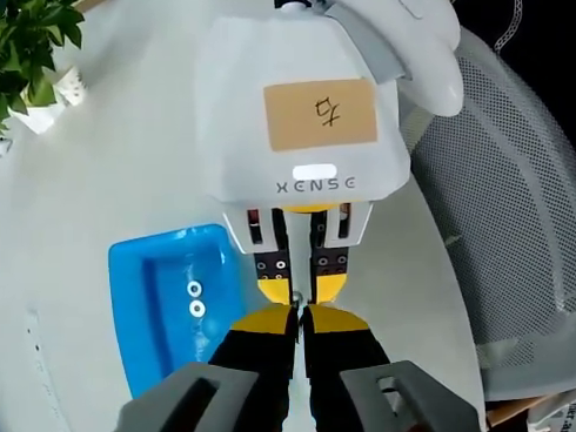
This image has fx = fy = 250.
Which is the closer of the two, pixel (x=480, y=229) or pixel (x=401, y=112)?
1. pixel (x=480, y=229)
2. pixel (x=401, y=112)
1.
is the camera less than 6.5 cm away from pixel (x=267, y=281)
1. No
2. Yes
1.
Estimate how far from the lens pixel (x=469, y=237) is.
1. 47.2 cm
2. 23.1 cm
2.
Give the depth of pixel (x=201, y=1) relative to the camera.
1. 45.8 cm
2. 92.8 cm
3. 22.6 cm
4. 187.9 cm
1.
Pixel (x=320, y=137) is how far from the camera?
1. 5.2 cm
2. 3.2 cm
1.
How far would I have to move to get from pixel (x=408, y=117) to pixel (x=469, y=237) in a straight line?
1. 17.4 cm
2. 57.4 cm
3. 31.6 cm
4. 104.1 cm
1.
